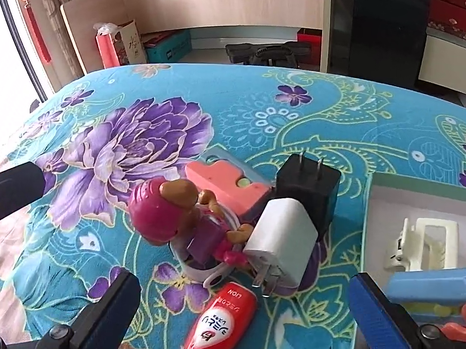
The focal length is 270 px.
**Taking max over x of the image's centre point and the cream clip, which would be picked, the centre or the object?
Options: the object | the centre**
the object

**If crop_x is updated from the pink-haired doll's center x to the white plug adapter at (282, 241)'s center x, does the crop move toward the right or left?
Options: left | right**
right

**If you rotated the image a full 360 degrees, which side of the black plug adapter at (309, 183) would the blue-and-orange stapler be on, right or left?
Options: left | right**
right

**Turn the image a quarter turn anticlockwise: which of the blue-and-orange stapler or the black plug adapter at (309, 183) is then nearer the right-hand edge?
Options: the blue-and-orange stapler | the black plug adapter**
the blue-and-orange stapler

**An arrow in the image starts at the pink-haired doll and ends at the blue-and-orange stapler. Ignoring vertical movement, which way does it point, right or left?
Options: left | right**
right

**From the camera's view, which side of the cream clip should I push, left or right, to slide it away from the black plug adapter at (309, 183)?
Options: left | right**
left

